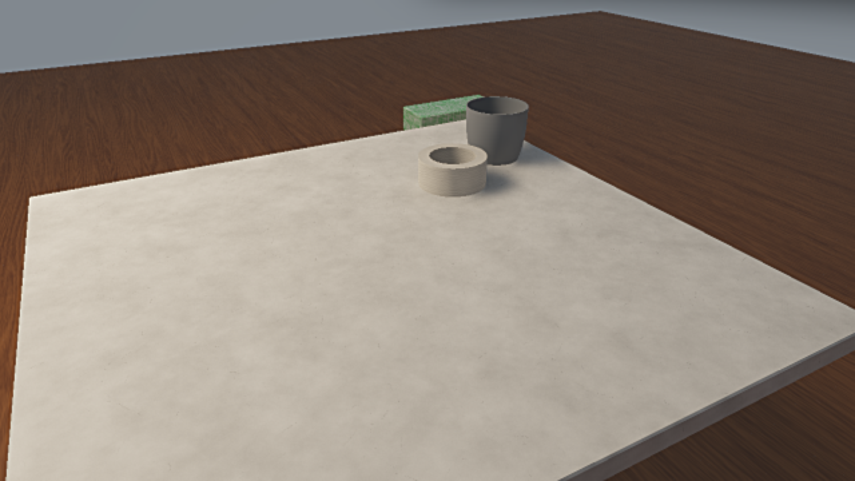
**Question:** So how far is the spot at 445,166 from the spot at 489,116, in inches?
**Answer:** about 5.6 inches

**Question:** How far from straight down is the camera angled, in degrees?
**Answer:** about 61 deg

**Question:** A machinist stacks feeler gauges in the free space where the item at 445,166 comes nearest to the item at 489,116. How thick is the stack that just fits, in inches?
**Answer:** about 1.3 inches

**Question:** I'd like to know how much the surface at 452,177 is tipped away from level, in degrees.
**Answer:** about 90 deg

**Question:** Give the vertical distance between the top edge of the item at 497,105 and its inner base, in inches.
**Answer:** about 3.5 inches

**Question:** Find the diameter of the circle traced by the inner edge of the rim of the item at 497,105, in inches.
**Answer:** about 4.1 inches

